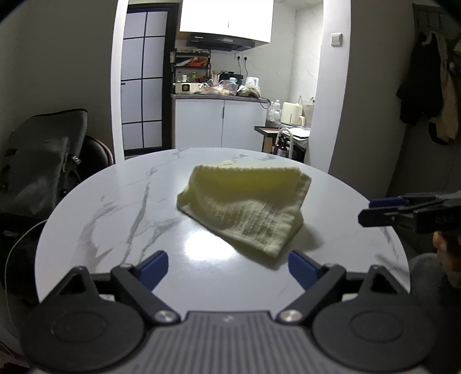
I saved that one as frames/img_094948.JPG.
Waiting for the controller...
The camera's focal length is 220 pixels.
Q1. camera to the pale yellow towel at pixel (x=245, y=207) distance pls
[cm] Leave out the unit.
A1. 24.8

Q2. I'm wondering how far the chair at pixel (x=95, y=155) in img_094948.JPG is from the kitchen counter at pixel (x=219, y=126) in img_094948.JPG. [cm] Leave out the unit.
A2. 158.1

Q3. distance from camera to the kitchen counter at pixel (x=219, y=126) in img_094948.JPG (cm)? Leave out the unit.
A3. 203.5

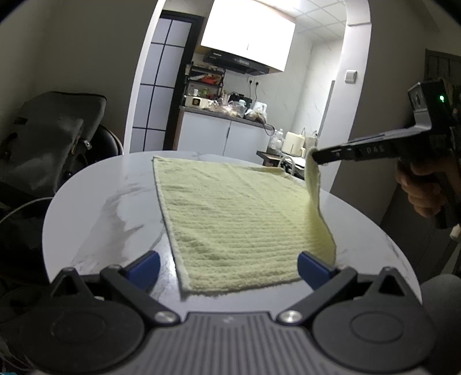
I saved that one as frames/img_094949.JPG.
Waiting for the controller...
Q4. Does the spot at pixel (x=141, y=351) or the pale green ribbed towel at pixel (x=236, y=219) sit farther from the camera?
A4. pale green ribbed towel at pixel (x=236, y=219)

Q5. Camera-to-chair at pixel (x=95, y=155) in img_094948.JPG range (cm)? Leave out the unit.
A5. 61.7

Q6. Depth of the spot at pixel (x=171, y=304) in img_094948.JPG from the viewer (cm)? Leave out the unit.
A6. 15.9

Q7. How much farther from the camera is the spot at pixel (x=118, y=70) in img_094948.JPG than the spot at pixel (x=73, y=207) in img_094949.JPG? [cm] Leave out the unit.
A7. 54.6

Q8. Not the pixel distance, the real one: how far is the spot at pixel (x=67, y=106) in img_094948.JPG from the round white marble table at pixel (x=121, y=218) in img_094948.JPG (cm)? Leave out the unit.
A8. 69.8

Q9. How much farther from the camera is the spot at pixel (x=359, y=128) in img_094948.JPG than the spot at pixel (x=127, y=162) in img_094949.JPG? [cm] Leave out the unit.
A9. 72.3

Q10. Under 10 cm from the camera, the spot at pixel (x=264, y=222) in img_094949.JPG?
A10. No.

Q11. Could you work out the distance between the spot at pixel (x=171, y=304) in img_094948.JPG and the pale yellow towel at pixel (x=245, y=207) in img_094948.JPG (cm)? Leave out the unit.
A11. 13.6

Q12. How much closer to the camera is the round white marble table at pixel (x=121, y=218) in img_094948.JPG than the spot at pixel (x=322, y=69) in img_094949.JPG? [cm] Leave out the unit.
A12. 188.7

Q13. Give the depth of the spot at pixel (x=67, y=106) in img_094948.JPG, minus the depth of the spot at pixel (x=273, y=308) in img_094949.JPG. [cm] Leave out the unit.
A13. 43.7

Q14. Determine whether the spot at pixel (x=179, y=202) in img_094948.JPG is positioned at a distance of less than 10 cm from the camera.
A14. No.

